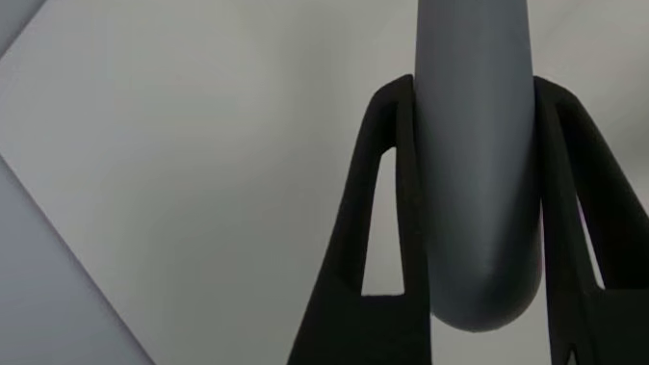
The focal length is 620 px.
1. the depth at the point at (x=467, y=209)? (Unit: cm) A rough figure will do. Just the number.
10
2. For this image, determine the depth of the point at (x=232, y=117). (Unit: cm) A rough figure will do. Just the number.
32
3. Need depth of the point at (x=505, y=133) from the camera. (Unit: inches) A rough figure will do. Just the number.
4
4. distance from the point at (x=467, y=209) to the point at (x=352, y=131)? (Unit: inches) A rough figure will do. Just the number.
7
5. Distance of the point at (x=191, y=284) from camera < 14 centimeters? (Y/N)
N
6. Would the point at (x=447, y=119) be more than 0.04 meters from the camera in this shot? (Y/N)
Y
